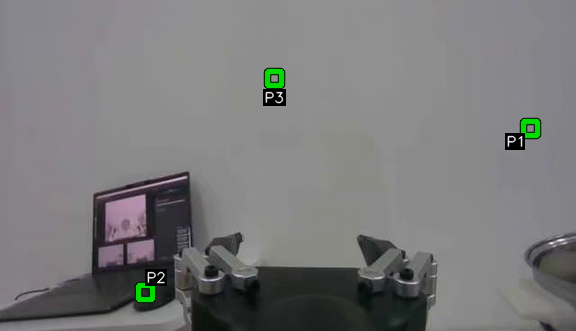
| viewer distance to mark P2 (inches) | 20.2 |
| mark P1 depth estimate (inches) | 23.4 |
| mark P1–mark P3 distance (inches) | 23.0 |
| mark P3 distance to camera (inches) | 30.9 |
